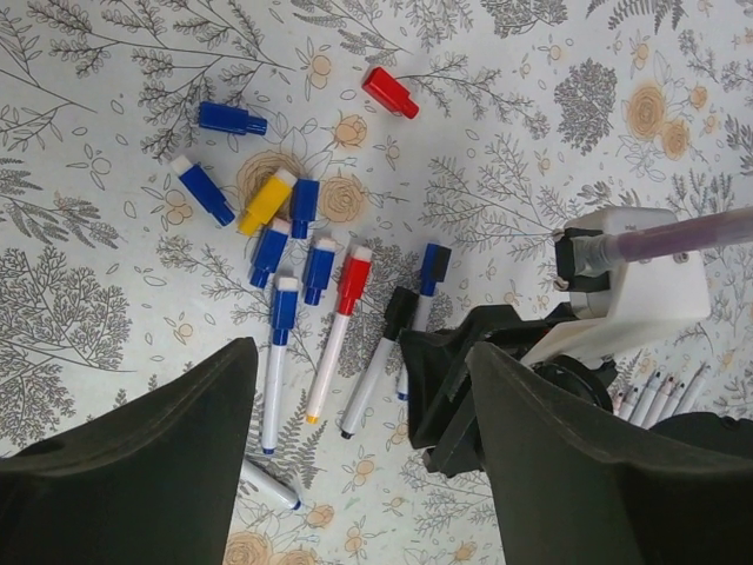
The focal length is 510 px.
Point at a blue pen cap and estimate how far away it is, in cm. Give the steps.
Position in the image: (224, 118)
Edge pixels: (199, 113), (267, 126)
Apparent size = sqrt((267 - 199)^2 + (126 - 113)^2) = 69 px
True size: about 3.3 cm
Depth = focal length * true size / apparent size = 510 * 3.3 / 69 = 24.4 cm
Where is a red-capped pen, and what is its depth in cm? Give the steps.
Position in the image: (355, 270)
Edge pixels: (315, 423), (362, 247)
Apparent size = sqrt((362 - 315)^2 + (423 - 247)^2) = 182 px
True size: about 11.4 cm
Depth = focal length * true size / apparent size = 510 * 11.4 / 182 = 31.9 cm
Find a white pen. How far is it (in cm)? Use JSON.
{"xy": [286, 285], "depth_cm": 28.5}
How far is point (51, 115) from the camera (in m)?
0.233
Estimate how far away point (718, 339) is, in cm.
47.9
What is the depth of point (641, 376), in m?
0.444
